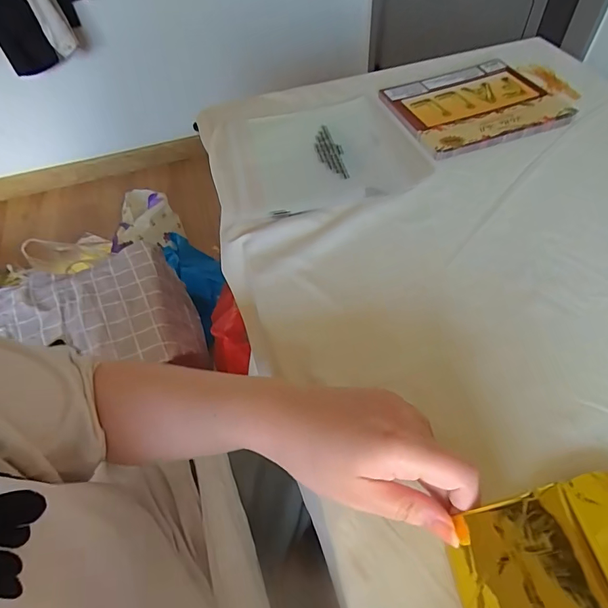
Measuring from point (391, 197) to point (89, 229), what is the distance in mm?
1502

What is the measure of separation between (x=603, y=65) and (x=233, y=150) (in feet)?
2.698

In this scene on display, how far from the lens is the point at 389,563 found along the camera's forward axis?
25.7 cm

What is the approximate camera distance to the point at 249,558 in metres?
0.439

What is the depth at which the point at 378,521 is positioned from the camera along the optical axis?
0.885 feet

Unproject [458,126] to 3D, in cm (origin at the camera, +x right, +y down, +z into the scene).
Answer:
(19.8, -22.7, 52.8)

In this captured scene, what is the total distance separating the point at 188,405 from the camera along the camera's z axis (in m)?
0.306

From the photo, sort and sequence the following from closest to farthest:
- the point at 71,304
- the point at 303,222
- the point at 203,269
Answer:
the point at 303,222 → the point at 71,304 → the point at 203,269

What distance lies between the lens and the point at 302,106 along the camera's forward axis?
1.951 ft

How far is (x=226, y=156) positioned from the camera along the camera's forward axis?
53.9cm

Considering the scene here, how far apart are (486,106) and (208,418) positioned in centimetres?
54.0

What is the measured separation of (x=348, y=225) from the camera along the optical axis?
1.453 feet

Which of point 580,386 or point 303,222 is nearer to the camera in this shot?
point 580,386

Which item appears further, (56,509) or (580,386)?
(580,386)

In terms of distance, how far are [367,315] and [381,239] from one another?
98 millimetres

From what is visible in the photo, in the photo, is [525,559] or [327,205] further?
[327,205]

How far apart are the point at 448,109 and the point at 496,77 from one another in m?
0.108

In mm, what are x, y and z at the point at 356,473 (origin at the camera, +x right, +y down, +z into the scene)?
(30, 98, 238)

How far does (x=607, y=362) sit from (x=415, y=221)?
21.4 cm

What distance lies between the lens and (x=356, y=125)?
548 mm

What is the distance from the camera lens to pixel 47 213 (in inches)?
65.97

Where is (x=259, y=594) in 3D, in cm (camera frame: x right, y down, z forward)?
(-4.6, 29.7, 42.2)

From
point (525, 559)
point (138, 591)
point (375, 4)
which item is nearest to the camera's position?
point (525, 559)
